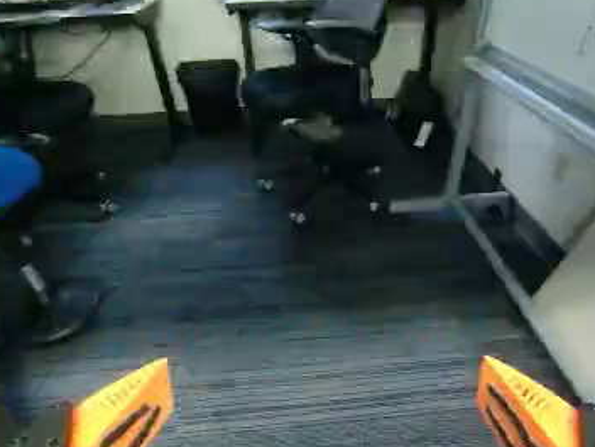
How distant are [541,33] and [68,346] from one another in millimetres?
1679

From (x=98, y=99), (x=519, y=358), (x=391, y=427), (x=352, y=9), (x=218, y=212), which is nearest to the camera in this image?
(x=391, y=427)

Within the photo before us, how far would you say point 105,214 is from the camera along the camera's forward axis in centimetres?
200.2

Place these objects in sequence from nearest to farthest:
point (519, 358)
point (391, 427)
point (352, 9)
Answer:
point (391, 427)
point (519, 358)
point (352, 9)

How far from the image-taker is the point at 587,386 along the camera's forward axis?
978 mm

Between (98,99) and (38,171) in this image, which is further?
(98,99)

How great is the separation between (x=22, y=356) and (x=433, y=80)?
265.7 cm

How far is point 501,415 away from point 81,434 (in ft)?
0.501

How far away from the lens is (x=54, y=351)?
1.298 m

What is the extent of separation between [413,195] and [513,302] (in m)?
0.783

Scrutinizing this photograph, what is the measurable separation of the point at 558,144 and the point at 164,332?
5.070 feet

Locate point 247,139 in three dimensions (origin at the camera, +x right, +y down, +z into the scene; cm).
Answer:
(-31.3, -52.0, 267.4)

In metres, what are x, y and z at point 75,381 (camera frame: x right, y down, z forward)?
(-0.672, 0.479, 1.197)

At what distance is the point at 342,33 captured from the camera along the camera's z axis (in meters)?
1.436

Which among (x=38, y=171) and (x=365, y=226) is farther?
(x=365, y=226)

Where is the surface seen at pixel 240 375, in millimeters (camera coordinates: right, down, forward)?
(-173, 460, 1187)

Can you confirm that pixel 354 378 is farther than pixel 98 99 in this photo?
No

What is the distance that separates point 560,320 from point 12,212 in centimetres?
157.4

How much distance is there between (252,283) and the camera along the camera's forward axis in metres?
1.535

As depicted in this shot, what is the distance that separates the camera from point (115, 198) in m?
2.132

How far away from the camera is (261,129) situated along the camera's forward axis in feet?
8.884

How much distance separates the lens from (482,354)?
3.906 feet

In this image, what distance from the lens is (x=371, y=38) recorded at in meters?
1.529
